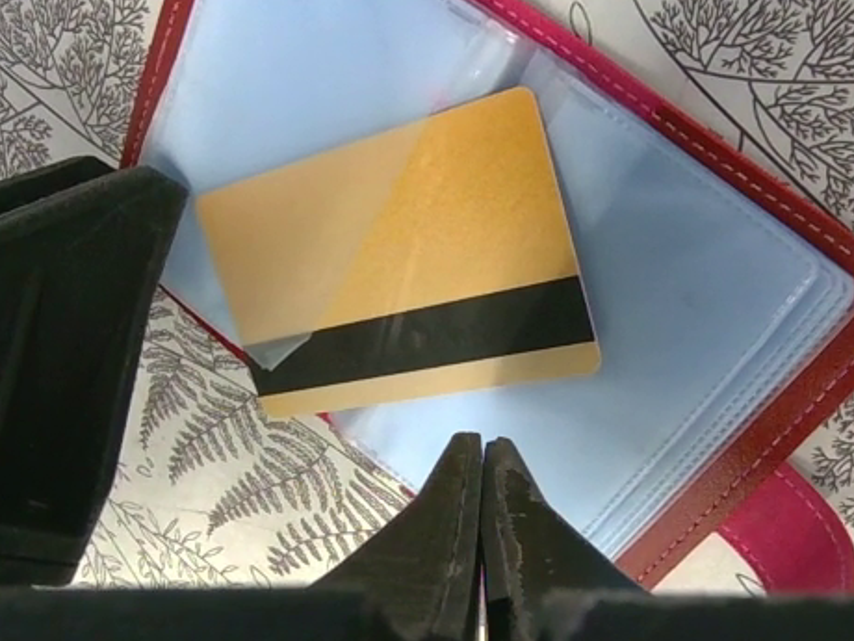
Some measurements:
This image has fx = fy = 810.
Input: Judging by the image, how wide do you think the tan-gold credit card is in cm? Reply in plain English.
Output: Around 5.4 cm, I'd say.
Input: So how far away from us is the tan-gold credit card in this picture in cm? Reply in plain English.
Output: Estimated at 16.3 cm.
